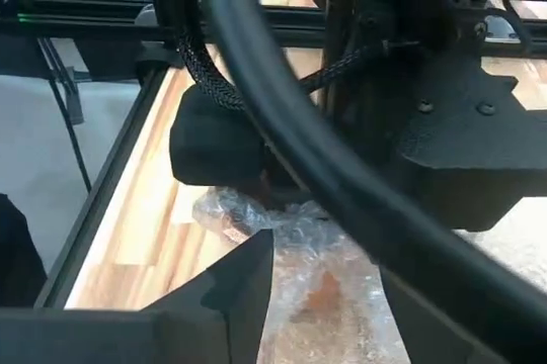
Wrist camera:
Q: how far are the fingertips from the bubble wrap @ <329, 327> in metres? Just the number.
0.135
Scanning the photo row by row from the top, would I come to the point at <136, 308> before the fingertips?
no
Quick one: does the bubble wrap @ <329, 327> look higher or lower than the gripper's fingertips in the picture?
lower
